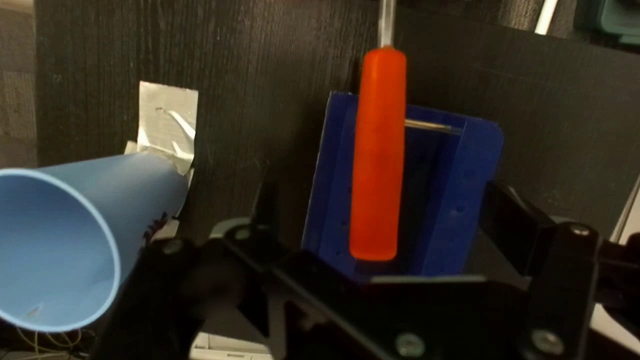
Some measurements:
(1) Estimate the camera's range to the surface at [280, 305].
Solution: 9.5cm
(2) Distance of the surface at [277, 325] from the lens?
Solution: 9.8cm
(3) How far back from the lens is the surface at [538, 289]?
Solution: 8.2cm
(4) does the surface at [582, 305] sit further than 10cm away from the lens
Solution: no
